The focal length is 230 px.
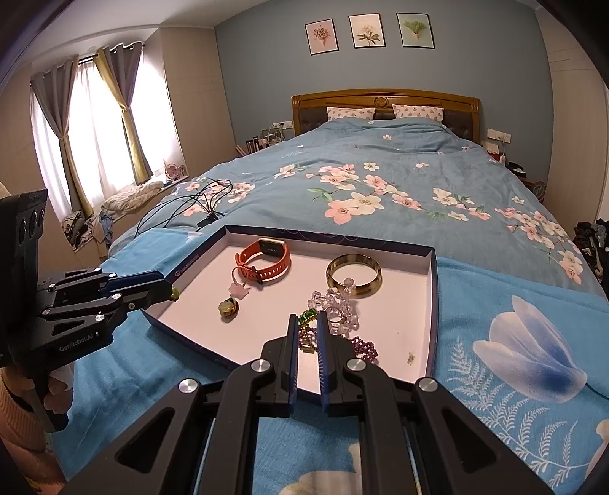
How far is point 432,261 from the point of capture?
0.23 m

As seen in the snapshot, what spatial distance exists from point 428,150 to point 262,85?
197.0 centimetres

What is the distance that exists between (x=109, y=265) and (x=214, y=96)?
8.938ft

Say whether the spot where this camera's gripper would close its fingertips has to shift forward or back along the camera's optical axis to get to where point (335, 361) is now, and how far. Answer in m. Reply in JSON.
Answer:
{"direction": "back", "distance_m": 0.048}

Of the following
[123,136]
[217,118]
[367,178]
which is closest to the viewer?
[367,178]

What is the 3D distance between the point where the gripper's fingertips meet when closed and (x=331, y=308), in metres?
0.10

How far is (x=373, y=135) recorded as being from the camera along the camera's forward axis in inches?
54.54

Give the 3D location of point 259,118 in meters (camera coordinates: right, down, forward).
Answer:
(-0.538, -1.678, 2.300)

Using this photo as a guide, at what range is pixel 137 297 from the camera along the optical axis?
0.14m

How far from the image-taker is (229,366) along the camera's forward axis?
17.1cm

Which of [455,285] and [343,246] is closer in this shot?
[455,285]

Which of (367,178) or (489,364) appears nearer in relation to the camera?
(489,364)

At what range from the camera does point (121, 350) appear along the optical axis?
8.04 inches

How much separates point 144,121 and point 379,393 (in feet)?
9.35

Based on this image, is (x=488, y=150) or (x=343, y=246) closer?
(x=343, y=246)

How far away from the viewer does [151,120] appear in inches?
69.06

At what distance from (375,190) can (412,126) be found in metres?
1.28

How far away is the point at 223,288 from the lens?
27.5 centimetres

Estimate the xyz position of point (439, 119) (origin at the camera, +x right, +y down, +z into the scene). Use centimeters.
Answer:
(105.3, -114.3, 136.6)

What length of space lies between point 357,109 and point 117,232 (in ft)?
7.83

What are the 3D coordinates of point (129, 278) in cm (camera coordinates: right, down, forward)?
(-14.9, 1.2, 15.6)

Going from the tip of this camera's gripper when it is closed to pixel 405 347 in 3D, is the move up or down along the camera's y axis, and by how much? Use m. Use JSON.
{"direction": "down", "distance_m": 0.035}

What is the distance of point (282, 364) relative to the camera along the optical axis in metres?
0.08

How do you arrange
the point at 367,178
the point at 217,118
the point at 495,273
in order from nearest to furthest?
the point at 495,273, the point at 367,178, the point at 217,118

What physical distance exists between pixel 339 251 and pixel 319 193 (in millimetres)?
327

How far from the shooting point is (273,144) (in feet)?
7.44

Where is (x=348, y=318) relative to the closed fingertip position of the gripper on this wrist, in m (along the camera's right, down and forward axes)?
(0.038, 0.015, 0.083)
